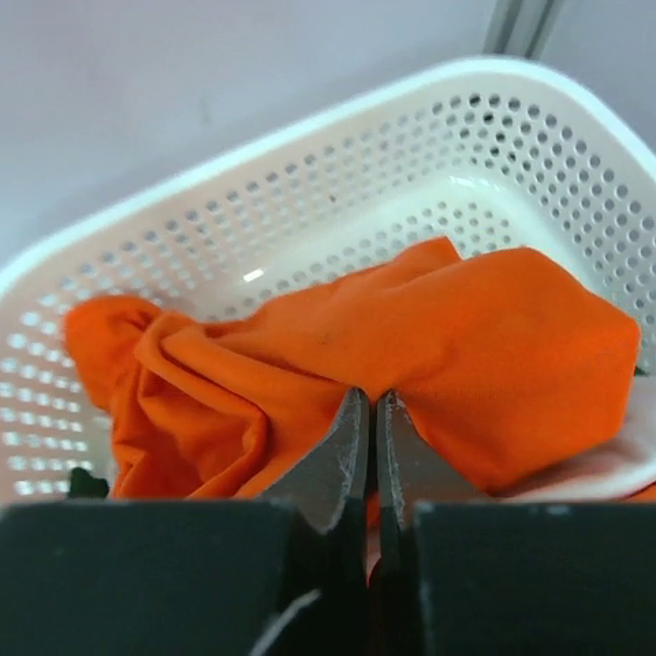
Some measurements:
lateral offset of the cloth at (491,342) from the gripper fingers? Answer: Right by 3.1 centimetres
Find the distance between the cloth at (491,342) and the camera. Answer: 14.1 centimetres
